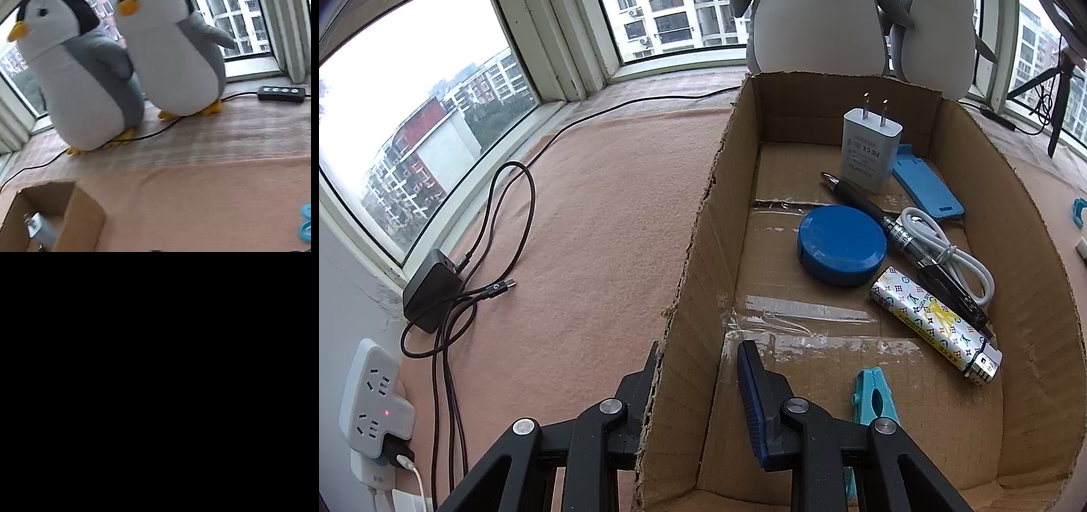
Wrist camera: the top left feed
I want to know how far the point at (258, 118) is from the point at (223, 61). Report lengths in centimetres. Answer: 9.8
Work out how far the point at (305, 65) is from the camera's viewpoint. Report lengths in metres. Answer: 0.351
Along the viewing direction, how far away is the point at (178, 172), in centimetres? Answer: 33.3
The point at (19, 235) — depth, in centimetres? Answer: 37.0
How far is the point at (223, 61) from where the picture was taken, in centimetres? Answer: 36.6
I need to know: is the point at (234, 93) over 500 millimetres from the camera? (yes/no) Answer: no
